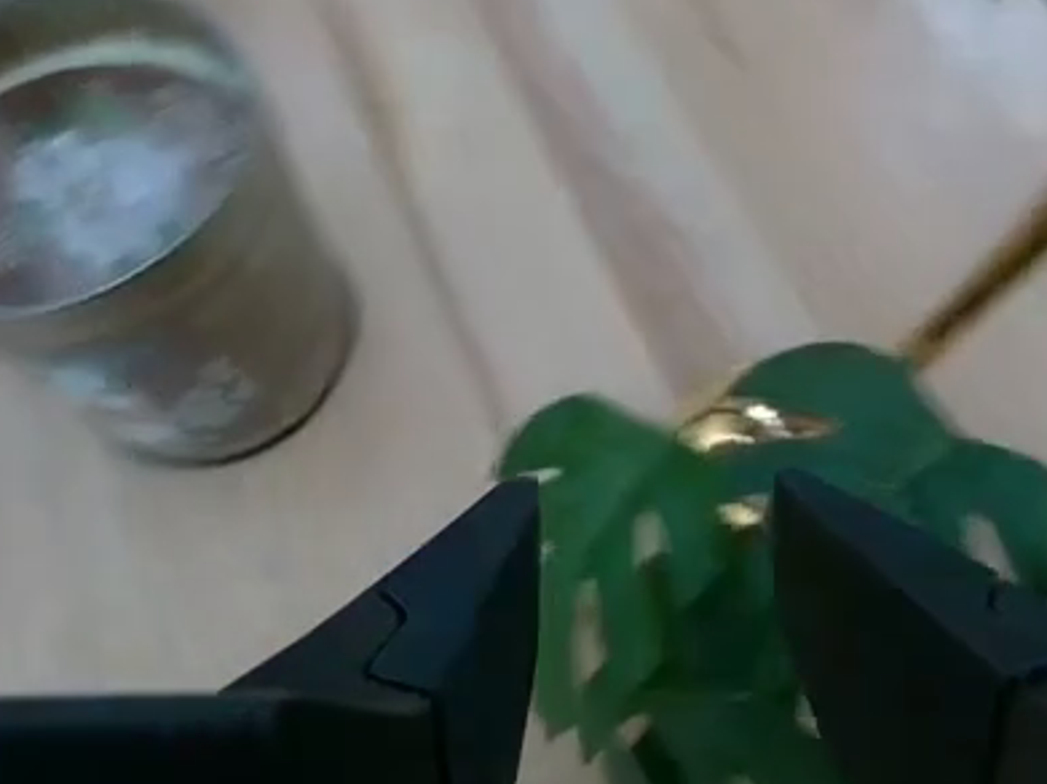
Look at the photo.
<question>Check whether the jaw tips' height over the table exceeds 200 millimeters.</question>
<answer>No.</answer>
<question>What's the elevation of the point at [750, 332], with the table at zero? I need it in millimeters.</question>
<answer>0 millimeters.</answer>
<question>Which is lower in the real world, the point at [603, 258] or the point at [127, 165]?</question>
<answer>The point at [603, 258].</answer>
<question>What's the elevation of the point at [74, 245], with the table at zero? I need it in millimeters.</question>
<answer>74 millimeters.</answer>
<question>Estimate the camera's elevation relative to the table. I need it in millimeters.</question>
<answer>219 millimeters.</answer>
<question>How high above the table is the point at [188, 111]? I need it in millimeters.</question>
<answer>71 millimeters.</answer>
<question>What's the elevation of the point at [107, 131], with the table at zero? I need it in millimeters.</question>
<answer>71 millimeters.</answer>
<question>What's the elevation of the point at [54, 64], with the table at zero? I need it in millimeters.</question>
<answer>74 millimeters.</answer>
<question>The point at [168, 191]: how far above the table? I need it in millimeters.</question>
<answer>72 millimeters.</answer>
